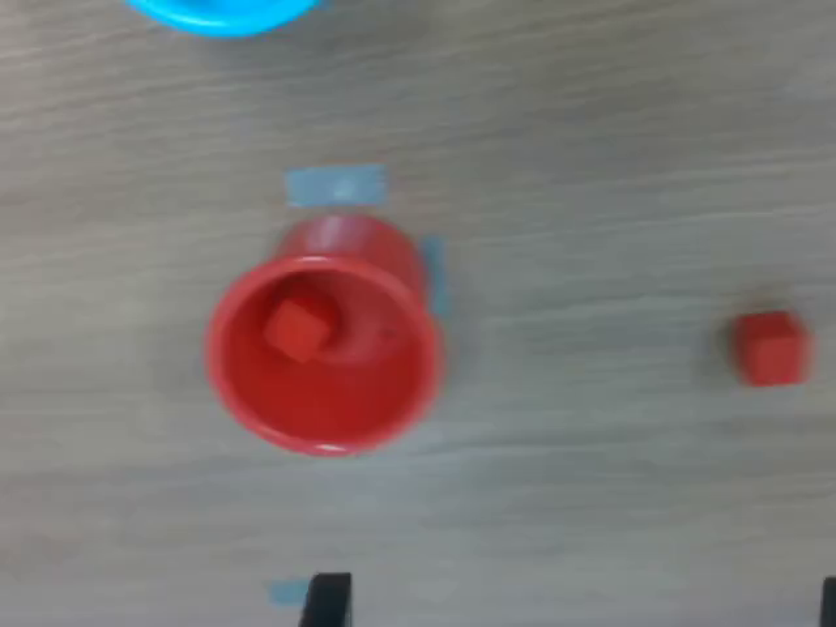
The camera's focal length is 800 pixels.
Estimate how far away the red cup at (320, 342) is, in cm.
35.9
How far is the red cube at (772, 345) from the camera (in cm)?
38.9
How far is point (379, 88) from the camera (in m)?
0.339
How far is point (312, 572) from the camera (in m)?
0.477
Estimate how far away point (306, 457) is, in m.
0.437
